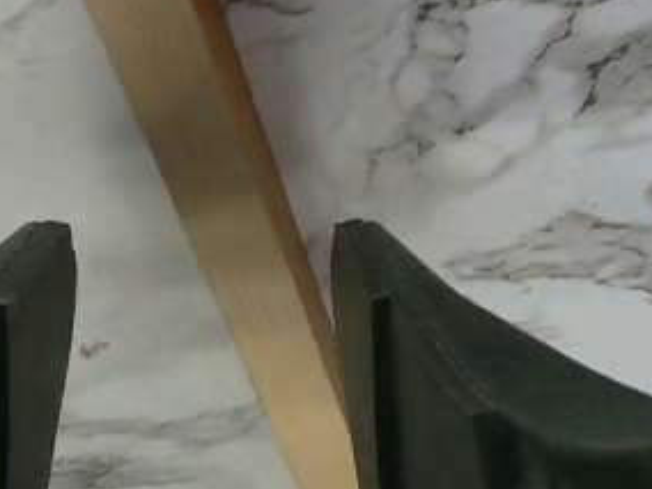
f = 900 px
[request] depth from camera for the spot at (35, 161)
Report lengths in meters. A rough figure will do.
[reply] 0.17 meters.
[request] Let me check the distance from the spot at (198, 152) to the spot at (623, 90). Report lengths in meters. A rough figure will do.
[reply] 0.08 meters.
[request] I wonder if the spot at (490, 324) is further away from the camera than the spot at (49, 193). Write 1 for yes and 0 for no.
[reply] 0
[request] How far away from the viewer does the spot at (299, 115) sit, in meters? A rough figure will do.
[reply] 0.16 meters.
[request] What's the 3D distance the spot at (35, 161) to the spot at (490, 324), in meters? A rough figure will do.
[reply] 0.10 meters.
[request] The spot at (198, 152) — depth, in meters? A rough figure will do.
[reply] 0.14 meters.
